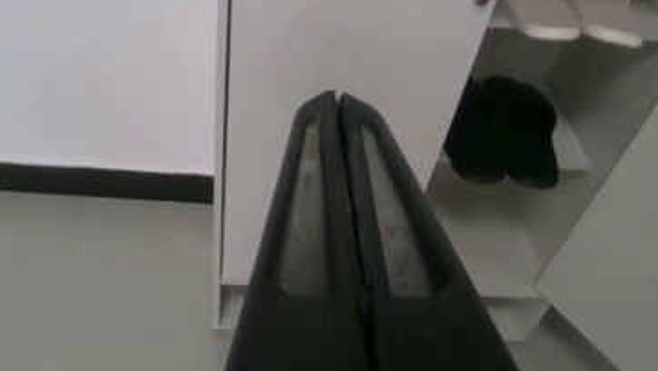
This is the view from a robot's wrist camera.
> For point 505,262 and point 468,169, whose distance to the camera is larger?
Point 505,262.
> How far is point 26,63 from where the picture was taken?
0.819 meters from the camera.
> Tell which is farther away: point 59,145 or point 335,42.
Point 59,145 is the more distant one.
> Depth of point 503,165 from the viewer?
It's roughly 0.730 meters from the lens.
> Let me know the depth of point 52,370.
Around 0.822 meters.
